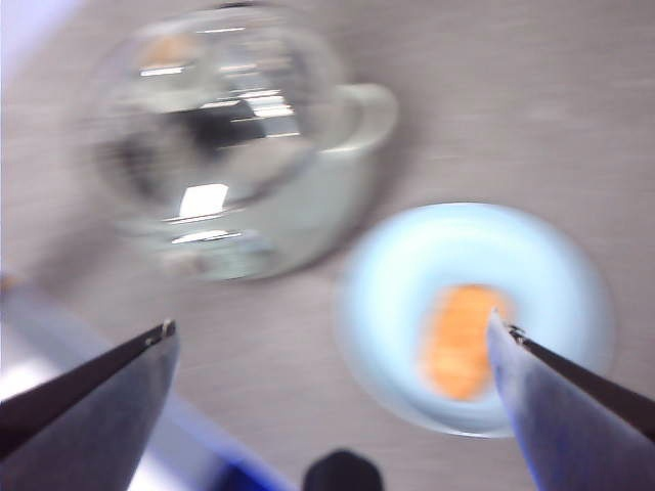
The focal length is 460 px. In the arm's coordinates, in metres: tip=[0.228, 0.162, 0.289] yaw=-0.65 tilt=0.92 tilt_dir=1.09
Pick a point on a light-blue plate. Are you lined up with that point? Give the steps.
Light-blue plate: pixel (428, 250)
Spot straight below the gripper: (405, 452)
Gap right in the picture ≈ 0.034 m
Gap up in the picture ≈ 0.170 m
Picture right, in the arm's axes = (cos(yaw), sin(yaw)) = (cos(-0.65), sin(-0.65)) = (0.796, -0.605)
Picture up, in the arm's axes = (-sin(yaw), cos(yaw)) = (0.605, 0.796)
Move = gap right * picture right + gap up * picture up = 0.034 * (0.796, -0.605) + 0.170 * (0.605, 0.796) = (0.130, 0.115) m
New position = tip + move = (0.228, 0.162) + (0.130, 0.115) = (0.358, 0.277) m
Distance to move = sqrt(0.130^2 + 0.115^2) = 0.174 m
Lined up (within 0.02 m)? 0.174 >= 0.02, so no
